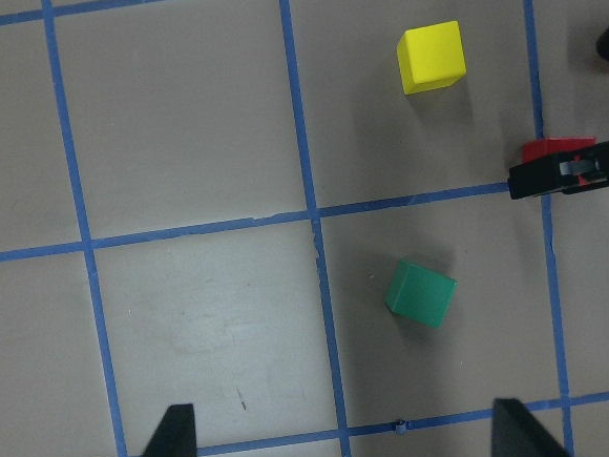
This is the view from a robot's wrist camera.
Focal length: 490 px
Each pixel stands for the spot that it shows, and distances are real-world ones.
the spot at (x=238, y=25) / the spot at (x=573, y=453) distance	0.58 m
range to the spot at (x=190, y=332)	0.52 m
the spot at (x=313, y=240) ↔ the spot at (x=190, y=332) distance	0.16 m
lens-to-spot at (x=495, y=36) distance	0.49 m
the spot at (x=573, y=453) range from camera	0.54 m
